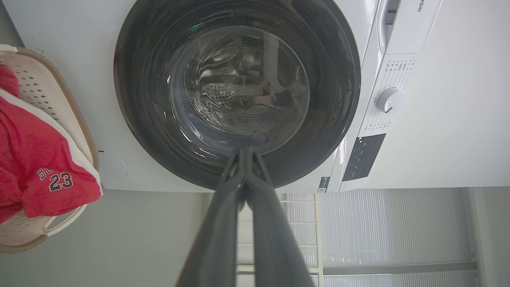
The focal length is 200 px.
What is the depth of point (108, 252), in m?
0.669
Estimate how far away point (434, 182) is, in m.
0.654
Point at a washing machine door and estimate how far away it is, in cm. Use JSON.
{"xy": [151, 79], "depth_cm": 38.7}
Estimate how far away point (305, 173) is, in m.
0.488
